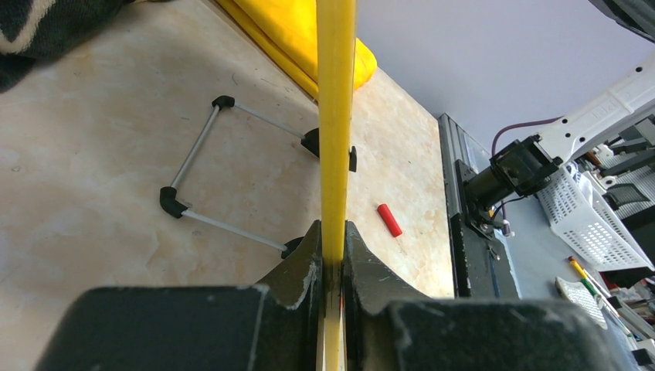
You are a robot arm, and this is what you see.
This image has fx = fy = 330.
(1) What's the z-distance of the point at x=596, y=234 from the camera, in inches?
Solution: Roughly 33.1 in.
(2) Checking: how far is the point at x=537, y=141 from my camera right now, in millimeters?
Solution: About 520 mm from the camera.
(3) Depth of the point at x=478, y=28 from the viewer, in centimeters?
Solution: Roughly 73.6 cm.
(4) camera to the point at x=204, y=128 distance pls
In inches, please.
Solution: It's roughly 12.0 in from the lens.
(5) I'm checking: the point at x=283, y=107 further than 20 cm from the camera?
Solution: Yes.
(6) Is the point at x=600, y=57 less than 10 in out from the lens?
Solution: No.
